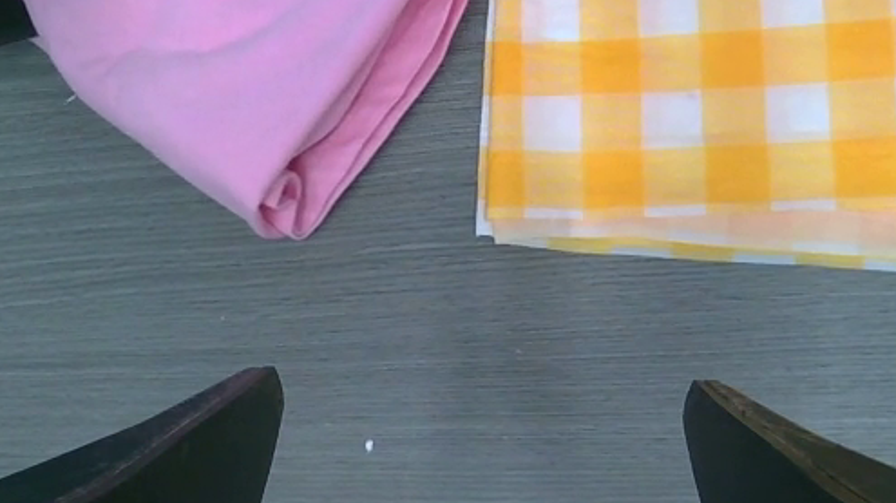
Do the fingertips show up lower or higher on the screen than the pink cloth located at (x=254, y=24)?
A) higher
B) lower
B
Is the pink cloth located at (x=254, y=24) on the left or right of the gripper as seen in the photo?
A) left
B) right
A
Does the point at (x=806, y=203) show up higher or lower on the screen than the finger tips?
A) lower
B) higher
B
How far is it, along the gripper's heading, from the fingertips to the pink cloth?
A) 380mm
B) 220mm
B
